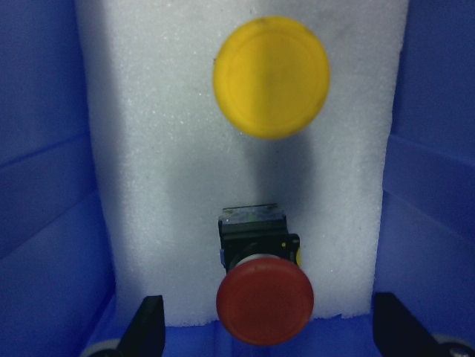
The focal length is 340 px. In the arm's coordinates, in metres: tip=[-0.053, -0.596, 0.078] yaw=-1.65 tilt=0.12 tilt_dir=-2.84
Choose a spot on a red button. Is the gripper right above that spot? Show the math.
Red button: pixel (265, 300)
Where the gripper would land: (266, 303)
Gap right in the picture ≈ -0.003 m
Gap up in the picture ≈ 0.018 m
Picture right, in the arm's axes = (cos(yaw), sin(yaw)) = (cos(-1.65), sin(-1.65)) = (-0.079, -0.997)
Picture up, in the arm's axes = (-sin(yaw), cos(yaw)) = (0.997, -0.079)
Move = gap right × picture right + gap up × picture up = -0.003 × (-0.079, -0.997) + 0.018 × (0.997, -0.079) = (0.018, 0.002) m
New position = tip + move = (-0.053, -0.596) + (0.018, 0.002) = (-0.035, -0.594) m
Distance to move = √(0.018² + 0.002²) = 0.018 m
Lined up (within 0.02 m)? 0.018 < 0.02, so yes
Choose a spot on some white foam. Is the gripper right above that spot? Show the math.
White foam: pixel (149, 187)
Where the gripper would land: (266, 303)
Gap right in the picture ≈ -0.061 m
Gap up in the picture ≈ 0.045 m
Picture right, in the arm's axes = (cos(yaw), sin(yaw)) = (cos(-1.65), sin(-1.65)) = (-0.079, -0.997)
Picture up, in the arm's axes = (-sin(yaw), cos(yaw)) = (0.997, -0.079)
Move = gap right × picture right + gap up × picture up = -0.061 × (-0.079, -0.997) + 0.045 × (0.997, -0.079) = (0.050, 0.057) m
New position = tip + move = (-0.053, -0.596) + (0.050, 0.057) = (-0.003, -0.539) m
Distance to move = √(0.050² + 0.057²) = 0.076 m
Lined up (within 0.02 m)? 0.076 ≥ 0.02, so no
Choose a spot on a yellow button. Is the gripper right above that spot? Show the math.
Yellow button: pixel (271, 76)
Where the gripper would land: (266, 303)
Gap right in the picture ≈ -0.001 m
Gap up in the picture ≈ 0.099 m
Picture right, in the arm's axes = (cos(yaw), sin(yaw)) = (cos(-1.65), sin(-1.65)) = (-0.079, -0.997)
Picture up, in the arm's axes = (-sin(yaw), cos(yaw)) = (0.997, -0.079)
Move = gap right × picture right + gap up × picture up = -0.001 × (-0.079, -0.997) + 0.099 × (0.997, -0.079) = (0.099, -0.007) m
New position = tip + move = (-0.053, -0.596) + (0.099, -0.007) = (0.046, -0.603) m
Distance to move = √(0.099² + (-0.007)²) = 0.099 m
Lined up (within 0.02 m)? 0.099 ≥ 0.02, so no
